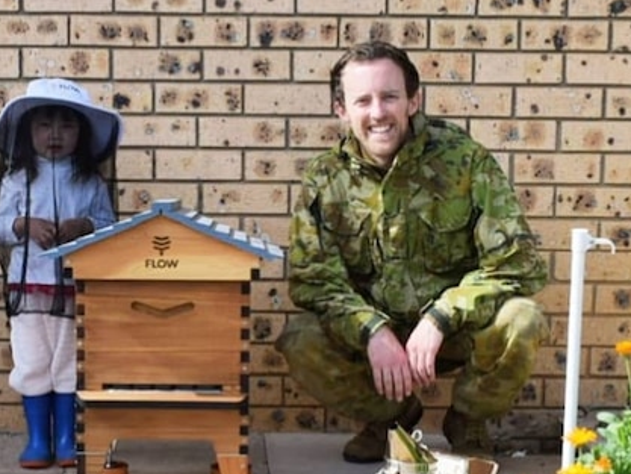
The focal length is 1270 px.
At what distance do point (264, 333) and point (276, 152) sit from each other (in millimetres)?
718

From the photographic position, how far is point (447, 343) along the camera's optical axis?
4.51m

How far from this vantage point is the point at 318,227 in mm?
4496

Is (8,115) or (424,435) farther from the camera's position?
(424,435)

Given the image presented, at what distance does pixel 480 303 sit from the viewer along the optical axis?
4351 mm

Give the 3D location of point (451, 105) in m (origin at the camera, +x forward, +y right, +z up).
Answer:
(4.92, 0.52, 0.50)

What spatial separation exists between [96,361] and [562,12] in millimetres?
2265

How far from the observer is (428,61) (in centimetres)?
489

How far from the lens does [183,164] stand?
16.0ft

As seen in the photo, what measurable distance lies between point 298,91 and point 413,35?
19.1 inches

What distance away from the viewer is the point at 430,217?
4.52 m

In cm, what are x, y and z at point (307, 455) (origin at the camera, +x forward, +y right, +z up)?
(478, -3, -82)

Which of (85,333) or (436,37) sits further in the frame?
(436,37)

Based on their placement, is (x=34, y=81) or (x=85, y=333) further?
(x=34, y=81)

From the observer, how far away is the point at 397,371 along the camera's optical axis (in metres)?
4.21

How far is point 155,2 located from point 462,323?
1668 millimetres

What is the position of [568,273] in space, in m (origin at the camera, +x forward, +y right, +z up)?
(5.00, 0.98, -0.14)

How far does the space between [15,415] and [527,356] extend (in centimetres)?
202

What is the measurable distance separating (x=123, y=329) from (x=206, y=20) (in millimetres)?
1426

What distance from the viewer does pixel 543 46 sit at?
4.92 metres

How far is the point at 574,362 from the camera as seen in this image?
3694 millimetres
